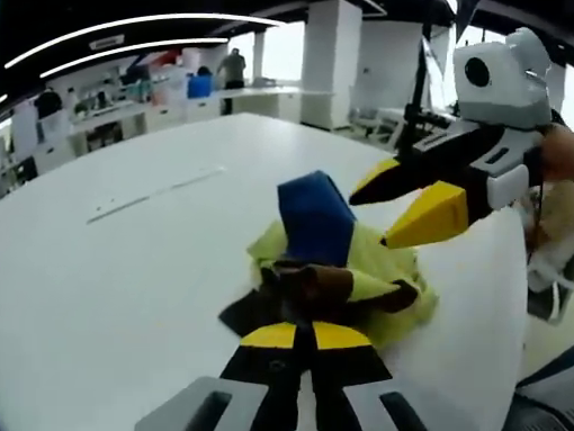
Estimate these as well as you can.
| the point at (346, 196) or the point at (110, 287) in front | point at (110, 287) |
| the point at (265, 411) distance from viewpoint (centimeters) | 5.0 |
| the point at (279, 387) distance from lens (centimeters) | 6.2 |
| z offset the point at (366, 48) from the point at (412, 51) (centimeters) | 63.2 |
